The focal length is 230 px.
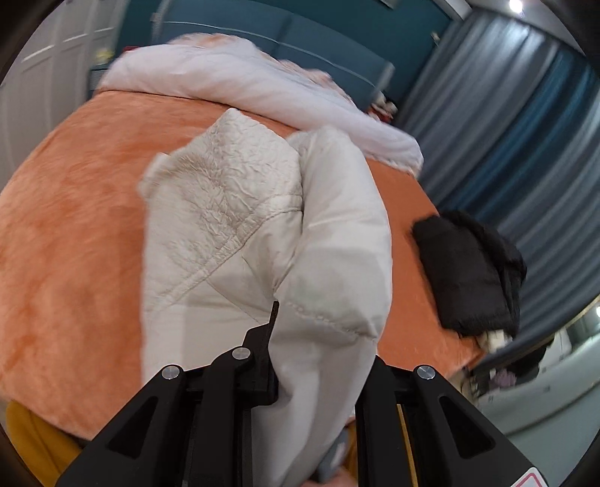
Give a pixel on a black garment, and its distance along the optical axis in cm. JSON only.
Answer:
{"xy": [469, 270], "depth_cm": 53.3}

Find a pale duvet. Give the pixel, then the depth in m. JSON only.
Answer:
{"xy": [240, 82], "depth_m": 0.706}

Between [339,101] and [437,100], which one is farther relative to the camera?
[437,100]

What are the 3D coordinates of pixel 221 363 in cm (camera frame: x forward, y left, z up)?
(7.1, 2.8, -4.0)

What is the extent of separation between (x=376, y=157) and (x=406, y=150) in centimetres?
23.8

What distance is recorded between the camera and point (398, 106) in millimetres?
1865

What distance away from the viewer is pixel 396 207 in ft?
2.725

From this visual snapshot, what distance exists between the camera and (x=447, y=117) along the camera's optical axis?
1366mm

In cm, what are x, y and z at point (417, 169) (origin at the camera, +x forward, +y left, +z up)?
(123.9, -70.7, 49.7)

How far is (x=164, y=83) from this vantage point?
0.619 metres

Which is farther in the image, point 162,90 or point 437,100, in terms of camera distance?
point 437,100

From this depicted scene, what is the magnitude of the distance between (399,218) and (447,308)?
1.254 ft

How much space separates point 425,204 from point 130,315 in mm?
1205

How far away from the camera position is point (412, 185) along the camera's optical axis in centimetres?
111.6

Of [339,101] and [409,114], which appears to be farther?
[409,114]

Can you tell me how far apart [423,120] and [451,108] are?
0.310 m

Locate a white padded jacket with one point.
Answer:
(233, 225)

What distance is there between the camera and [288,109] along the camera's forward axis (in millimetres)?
806

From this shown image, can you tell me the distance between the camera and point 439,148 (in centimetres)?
147.3

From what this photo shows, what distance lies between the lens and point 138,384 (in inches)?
7.84

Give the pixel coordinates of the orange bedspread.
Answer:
(75, 232)
